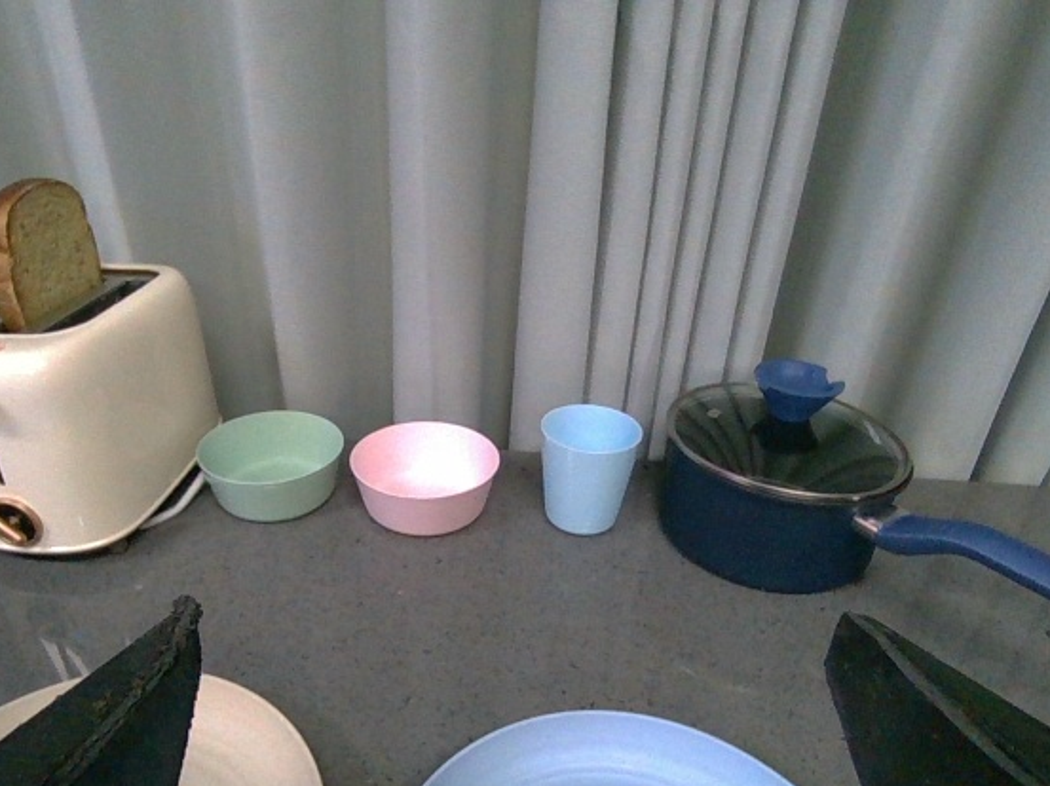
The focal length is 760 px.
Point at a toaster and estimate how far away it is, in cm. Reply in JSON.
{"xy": [69, 426], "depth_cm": 48.8}
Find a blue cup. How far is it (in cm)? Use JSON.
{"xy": [574, 504], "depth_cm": 56.1}
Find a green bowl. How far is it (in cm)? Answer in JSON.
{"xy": [266, 464], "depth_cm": 64.9}
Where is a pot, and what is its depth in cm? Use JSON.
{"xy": [785, 479], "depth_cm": 49.1}
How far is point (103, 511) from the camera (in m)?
0.524
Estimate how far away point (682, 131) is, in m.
0.521
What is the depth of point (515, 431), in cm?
68.2
